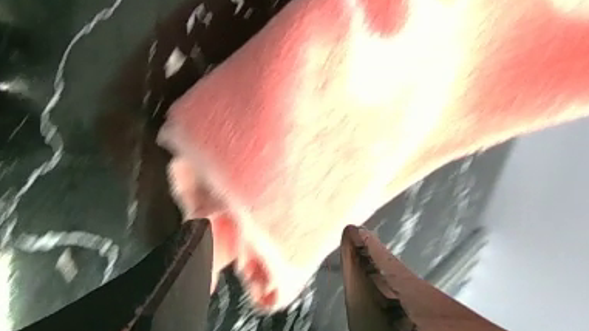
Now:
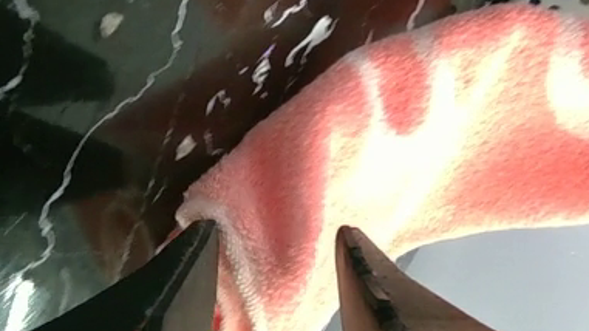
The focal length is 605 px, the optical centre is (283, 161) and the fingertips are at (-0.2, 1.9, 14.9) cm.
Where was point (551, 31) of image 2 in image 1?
out of view
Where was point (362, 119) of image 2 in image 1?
[342, 21]
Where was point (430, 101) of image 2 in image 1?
[410, 0]
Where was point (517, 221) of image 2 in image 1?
[536, 118]
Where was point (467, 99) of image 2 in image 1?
out of view
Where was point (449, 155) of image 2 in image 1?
[457, 61]
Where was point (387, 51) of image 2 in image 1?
out of view
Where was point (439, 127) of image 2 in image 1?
[428, 27]
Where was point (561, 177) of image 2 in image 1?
[569, 63]
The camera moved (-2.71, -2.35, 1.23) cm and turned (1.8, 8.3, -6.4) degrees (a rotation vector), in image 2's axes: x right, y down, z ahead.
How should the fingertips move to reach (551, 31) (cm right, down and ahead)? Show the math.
Match in image 1: out of view, so can't triangulate
Depth ≈ 18.4 cm
Right of the camera = (x − centre x) × depth / focal length = (551 − 283) × 18.4 / 605 = 8.2 cm
Down from the camera = (y − centre y) × depth / focal length = (31 − 161) × 18.4 / 605 = -4.0 cm
Offset = (right, down, depth) − fingertips = (8.2, -4.0, 18.4) − (-0.2, 1.9, 14.9) = (8.4, -5.9, 3.5) cm
Is that point where the fingertips would close? no
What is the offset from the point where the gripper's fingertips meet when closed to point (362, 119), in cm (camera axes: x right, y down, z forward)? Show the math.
Match in image 1: (342, 21)
Lens distortion: small
With the camera's turn undone = (342, 21) rotated by (-1.8, -8.3, 6.4) degrees = (268, 44)
Shift in x = 268 − 362 = -94 px
Pixels from centre = 268 − 283 = -15 px
Depth = (focal length × move right − pixels from centre × move ahead) / shift = (605 × (-2.71) − (-15) × 1.23) / (-94) = (-1639.55 − (-18.45)) / (-94) = -1621.1 / (-94) = 17.2 cm
Right of the camera = (x − centre x) × depth / focal length = (362 − 283) × 17.2 / 605 = 2.2 cm
Down from the camera = (y − centre y) × depth / focal length = (119 − 161) × 17.2 / 605 = -1.2 cm
Offset = (right, down, depth) − fingertips = (2.2, -1.2, 17.2) − (-0.2, 1.9, 14.9) = (2.4, -3.1, 2.3) cm
Is that point where the fingertips would close? no
